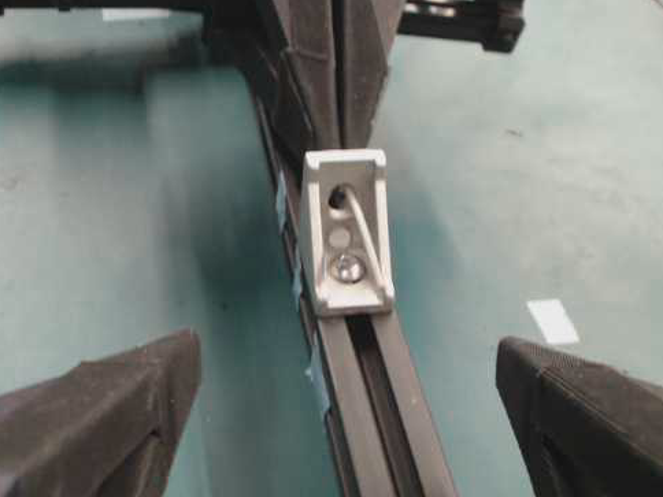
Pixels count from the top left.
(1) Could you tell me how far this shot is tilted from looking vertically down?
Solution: ~49°.
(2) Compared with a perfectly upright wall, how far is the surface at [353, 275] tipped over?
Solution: ~83°.
